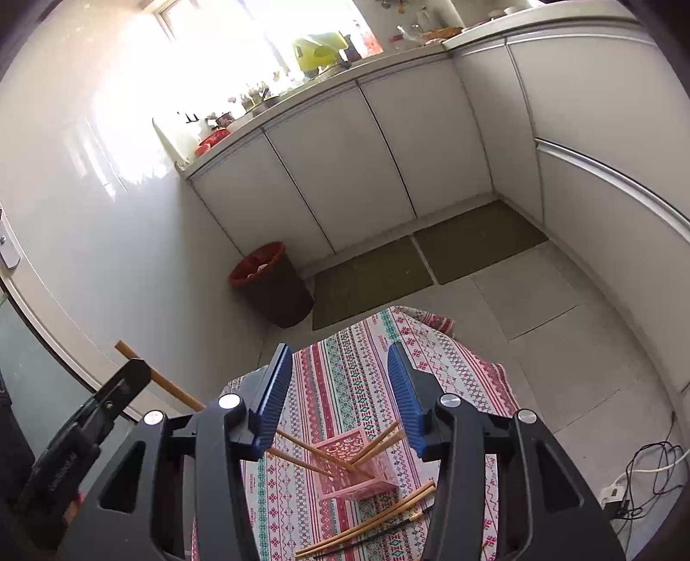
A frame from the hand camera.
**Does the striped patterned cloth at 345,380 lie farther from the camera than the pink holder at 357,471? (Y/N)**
Y

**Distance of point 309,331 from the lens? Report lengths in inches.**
40.3

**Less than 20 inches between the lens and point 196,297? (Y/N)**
N

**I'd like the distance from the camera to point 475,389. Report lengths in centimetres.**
34.0

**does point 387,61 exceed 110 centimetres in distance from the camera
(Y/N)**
N

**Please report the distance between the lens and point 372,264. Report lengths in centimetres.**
116.2

